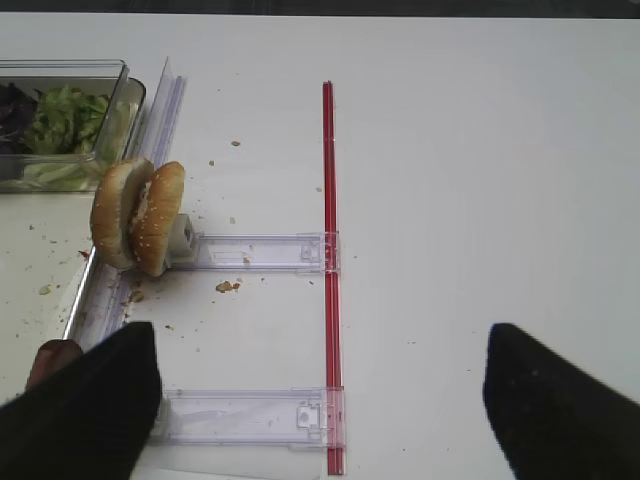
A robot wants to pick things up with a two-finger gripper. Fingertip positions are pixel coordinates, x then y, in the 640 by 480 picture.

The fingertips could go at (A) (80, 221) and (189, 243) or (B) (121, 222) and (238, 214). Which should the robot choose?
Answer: A

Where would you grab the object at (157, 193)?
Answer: [[81, 222], [203, 205]]

